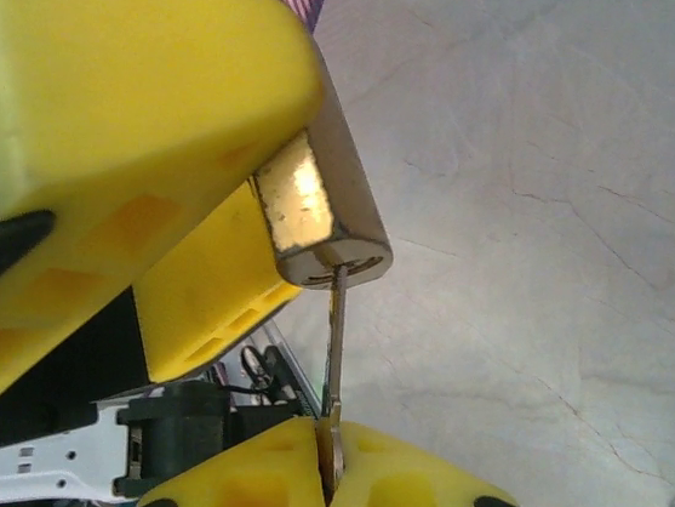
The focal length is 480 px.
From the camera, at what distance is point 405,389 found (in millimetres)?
324

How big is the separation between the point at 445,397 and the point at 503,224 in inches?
4.34

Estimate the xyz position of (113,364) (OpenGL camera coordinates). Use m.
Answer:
(-0.051, -0.025, -0.106)

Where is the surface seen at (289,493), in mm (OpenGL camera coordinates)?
(-7, -34, -66)

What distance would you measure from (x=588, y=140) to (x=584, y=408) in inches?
5.11

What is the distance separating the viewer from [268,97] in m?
0.053

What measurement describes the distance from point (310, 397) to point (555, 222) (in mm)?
263

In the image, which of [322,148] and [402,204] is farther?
[402,204]

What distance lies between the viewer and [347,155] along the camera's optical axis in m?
0.072

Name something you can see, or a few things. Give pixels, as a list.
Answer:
- keyhole [343, 267]
- key [335, 340]

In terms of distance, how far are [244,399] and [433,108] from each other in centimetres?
35.7

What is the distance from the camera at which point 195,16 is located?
51 mm

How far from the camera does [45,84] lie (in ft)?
0.133

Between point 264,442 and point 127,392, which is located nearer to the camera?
point 264,442

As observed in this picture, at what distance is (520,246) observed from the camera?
0.265m

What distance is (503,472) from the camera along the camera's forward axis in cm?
25.4

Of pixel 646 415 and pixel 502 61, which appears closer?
pixel 646 415

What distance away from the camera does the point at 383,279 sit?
0.360 metres
